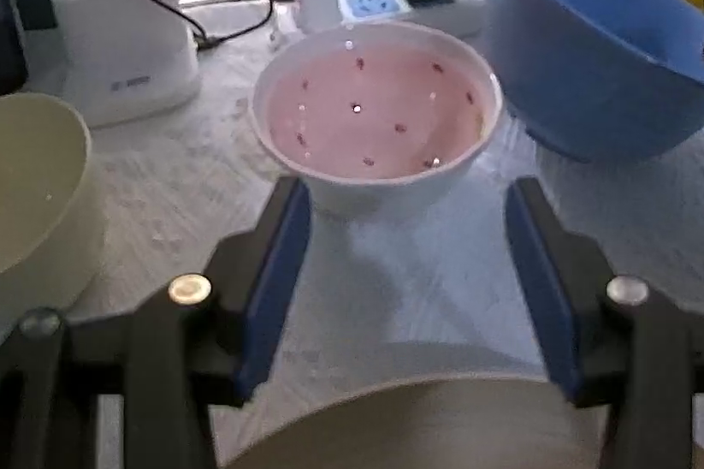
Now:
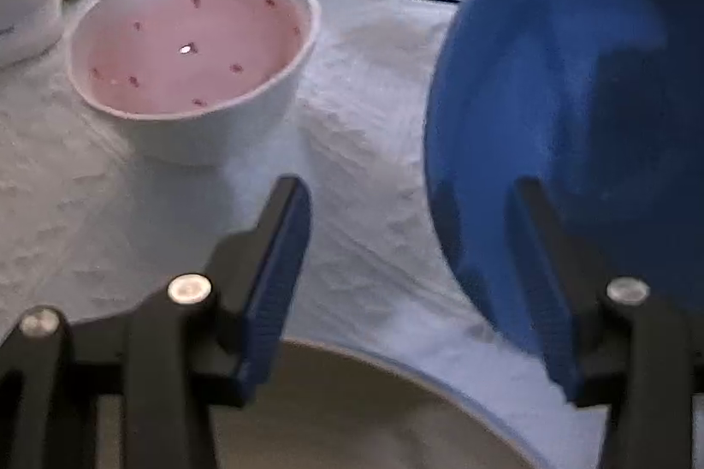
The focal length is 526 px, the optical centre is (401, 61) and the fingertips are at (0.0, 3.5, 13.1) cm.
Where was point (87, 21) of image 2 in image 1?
[264, 80]
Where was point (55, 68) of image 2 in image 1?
[200, 121]
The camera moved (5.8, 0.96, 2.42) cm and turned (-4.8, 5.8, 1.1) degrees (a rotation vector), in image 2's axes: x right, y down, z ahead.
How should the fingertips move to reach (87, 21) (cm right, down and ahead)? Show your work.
Match in image 1: (264, 80)
Lens distortion: too large to triangulate
Estimated depth ~ 22.0 cm
Right of the camera ~ -15.1 cm
Down from the camera ~ -1.9 cm
Offset = (right, down, depth) - fingertips = (-15.1, -1.9, 22.0) - (0.0, 3.5, 13.1) = (-15.1, -5.4, 8.9) cm
Between the fingers? no
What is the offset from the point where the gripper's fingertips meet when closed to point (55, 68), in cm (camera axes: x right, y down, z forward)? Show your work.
Match in image 1: (200, 121)
Lens distortion: too large to triangulate
Estimated depth ~ 27.0 cm
Right of the camera ~ -21.1 cm
Down from the camera ~ 0.4 cm
Offset = (right, down, depth) - fingertips = (-21.1, 0.4, 27.0) - (0.0, 3.5, 13.1) = (-21.1, -3.1, 13.9) cm
Between the fingers? no
